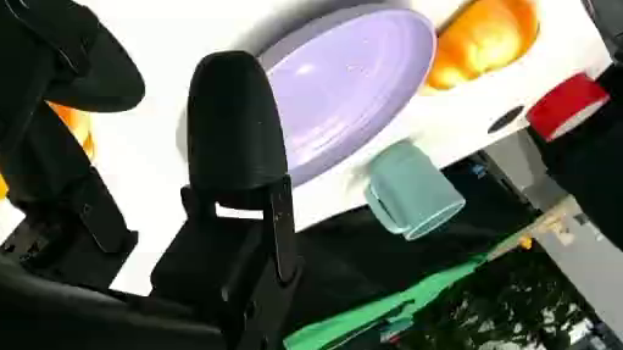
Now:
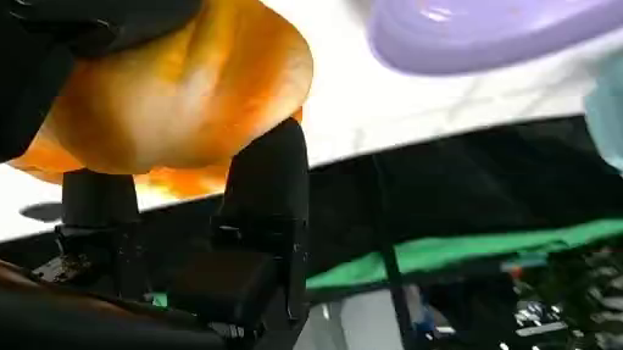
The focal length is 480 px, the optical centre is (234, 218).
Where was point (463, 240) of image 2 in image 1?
[336, 319]
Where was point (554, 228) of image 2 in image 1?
[400, 291]
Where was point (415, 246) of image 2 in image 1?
[299, 336]
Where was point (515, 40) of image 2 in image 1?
[301, 166]
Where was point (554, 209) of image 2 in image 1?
[395, 276]
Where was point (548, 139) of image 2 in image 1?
[373, 223]
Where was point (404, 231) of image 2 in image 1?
[286, 324]
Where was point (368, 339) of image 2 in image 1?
out of view
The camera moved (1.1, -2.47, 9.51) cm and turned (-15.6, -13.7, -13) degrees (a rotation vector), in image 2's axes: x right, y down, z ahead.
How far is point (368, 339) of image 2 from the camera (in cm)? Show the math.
In image 1: out of view, so can't triangulate
Depth by eye: about 153.8 cm
